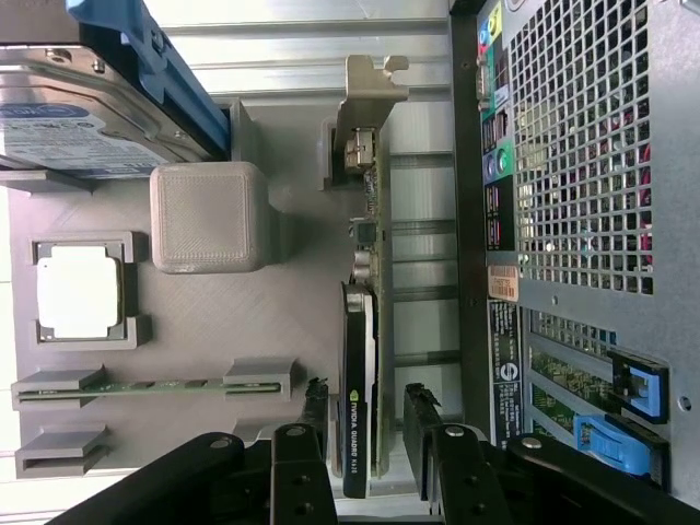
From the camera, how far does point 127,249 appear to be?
0.769ft

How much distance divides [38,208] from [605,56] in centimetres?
28.1

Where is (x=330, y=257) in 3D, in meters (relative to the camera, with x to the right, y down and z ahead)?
(-0.011, -0.006, 0.252)

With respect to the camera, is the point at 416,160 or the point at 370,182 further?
the point at 416,160

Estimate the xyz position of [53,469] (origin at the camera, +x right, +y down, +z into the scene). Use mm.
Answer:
(-156, 106, 224)

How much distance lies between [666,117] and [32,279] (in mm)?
298

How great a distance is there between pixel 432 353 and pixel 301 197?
12.2 cm

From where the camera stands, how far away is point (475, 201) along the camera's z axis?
241 millimetres

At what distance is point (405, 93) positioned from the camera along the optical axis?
13.1 cm

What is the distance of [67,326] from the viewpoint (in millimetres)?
230

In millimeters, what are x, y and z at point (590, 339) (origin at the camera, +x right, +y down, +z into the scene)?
(87, 26, 154)

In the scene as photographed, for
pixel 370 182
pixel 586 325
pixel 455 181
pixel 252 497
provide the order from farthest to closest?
pixel 455 181 > pixel 370 182 > pixel 586 325 > pixel 252 497

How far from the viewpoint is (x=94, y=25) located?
9.5 cm

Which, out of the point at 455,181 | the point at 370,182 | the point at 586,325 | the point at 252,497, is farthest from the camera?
the point at 455,181

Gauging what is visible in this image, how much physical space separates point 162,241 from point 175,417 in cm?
17.8

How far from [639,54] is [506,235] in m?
0.10

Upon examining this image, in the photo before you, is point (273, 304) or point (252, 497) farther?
point (273, 304)

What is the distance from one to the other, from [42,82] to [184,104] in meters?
0.05

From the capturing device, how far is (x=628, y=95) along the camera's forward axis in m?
0.12

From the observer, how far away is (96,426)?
0.25 metres

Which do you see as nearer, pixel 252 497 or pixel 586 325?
pixel 252 497

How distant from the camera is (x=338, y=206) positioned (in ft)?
0.82

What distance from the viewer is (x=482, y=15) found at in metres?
0.23
